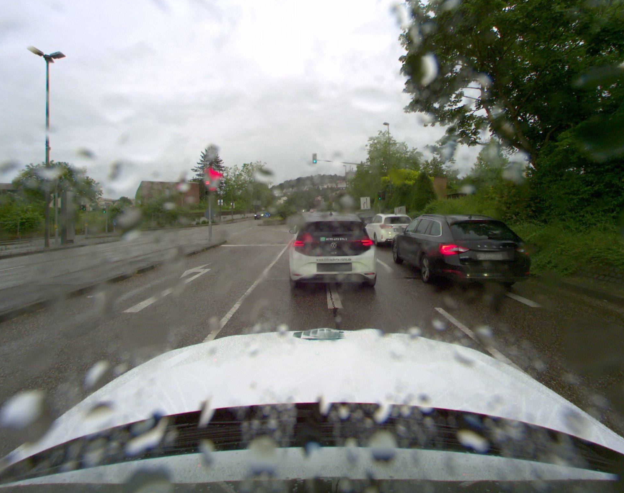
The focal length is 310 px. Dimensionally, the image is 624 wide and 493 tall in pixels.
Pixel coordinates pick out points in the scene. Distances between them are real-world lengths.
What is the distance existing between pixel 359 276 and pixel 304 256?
1.13 metres

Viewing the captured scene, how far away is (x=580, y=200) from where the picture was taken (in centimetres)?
836

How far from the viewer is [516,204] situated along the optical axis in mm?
10436

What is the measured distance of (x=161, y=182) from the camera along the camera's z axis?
7468 centimetres

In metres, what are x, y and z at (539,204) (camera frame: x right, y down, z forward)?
(7.42, -1.35, 10.09)

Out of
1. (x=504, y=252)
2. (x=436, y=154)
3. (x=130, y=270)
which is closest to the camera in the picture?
(x=504, y=252)

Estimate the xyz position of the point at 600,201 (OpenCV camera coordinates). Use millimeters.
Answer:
(8355, -1293, 8945)

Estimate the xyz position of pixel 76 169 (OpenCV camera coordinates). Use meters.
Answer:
(-53.62, -17.32, 70.31)

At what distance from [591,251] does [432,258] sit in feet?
12.2

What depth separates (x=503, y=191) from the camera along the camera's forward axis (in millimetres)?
10992

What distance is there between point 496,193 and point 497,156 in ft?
10.5

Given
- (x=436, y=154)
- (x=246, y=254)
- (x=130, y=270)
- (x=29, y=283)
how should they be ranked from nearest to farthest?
(x=29, y=283) < (x=130, y=270) < (x=246, y=254) < (x=436, y=154)

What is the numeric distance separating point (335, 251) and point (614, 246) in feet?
19.1

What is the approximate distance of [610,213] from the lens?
306 inches

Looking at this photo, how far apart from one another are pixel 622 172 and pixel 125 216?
142 feet

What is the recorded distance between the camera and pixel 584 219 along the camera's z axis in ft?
27.1

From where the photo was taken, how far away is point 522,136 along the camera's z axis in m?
10.2

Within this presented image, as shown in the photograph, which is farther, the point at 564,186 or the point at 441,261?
the point at 564,186

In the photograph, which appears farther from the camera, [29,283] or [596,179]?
[596,179]

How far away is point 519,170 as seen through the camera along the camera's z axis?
10.8 meters

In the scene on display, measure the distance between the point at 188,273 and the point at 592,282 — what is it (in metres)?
9.11

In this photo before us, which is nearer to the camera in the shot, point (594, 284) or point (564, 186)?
point (594, 284)

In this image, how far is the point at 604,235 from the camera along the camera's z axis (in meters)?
6.77
